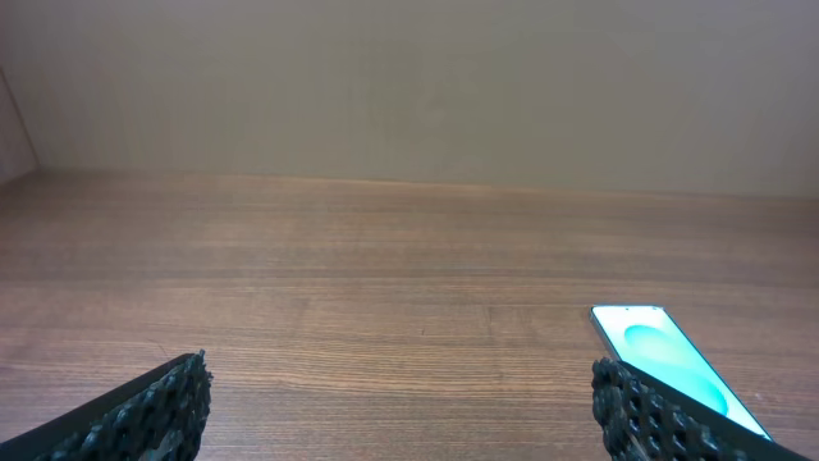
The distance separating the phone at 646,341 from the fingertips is 0.321 m.
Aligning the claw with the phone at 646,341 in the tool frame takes 0.197 m right and 0.160 m down.
